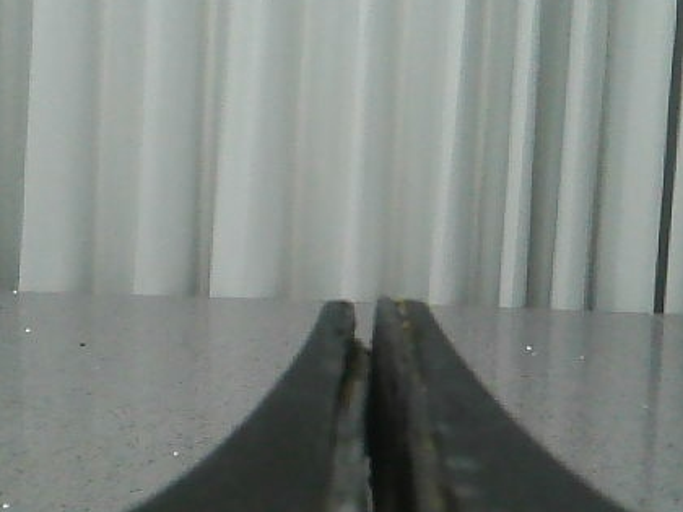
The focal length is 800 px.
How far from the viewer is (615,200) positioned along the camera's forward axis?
1.088m

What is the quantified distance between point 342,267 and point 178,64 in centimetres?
35.4

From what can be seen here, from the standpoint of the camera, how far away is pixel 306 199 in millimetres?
1083

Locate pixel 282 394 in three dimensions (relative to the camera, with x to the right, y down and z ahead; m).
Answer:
(-0.007, 0.016, 0.095)

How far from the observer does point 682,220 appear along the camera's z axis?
1.078 meters

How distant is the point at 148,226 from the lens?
1.108 metres

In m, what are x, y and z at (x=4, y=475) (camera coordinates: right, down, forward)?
(-0.258, 0.166, 0.649)

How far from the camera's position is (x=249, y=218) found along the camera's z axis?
1082 mm

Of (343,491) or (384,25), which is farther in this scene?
(384,25)

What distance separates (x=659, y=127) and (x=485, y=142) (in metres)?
0.235

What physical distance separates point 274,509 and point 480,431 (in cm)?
2.6

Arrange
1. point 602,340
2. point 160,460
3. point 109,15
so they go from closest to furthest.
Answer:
point 160,460 → point 602,340 → point 109,15

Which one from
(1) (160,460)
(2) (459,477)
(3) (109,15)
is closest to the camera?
(2) (459,477)

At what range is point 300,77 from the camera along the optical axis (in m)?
1.056

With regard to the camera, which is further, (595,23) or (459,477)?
(595,23)

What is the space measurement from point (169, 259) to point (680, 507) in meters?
0.733

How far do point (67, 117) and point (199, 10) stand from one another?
230 millimetres

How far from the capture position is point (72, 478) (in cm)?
64.5

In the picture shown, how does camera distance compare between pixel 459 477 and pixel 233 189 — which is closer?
pixel 459 477

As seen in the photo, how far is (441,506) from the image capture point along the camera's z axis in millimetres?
73

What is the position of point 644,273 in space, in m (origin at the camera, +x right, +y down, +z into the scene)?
(0.418, 0.025, 1.093)

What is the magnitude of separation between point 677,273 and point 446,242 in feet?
1.081

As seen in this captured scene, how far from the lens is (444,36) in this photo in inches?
40.53
